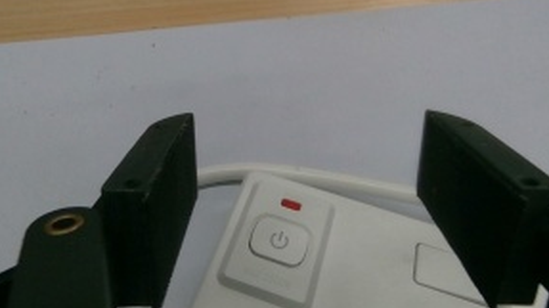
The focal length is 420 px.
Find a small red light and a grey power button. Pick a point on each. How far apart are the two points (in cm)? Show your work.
Small red light: pixel (291, 203), depth ≈ 14.1 cm
Grey power button: pixel (276, 240), depth ≈ 13.2 cm
Difference in the image plane ≈ 1.1 cm
Depth difference = 14.1 - 13.2 = 0.9 cm
Total distance = √(difference in the image plane² + depth difference²) = √(1.1² + 0.9²) = 1.4 cm
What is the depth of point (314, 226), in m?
0.136
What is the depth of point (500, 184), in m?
0.074
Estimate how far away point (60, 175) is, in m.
0.171
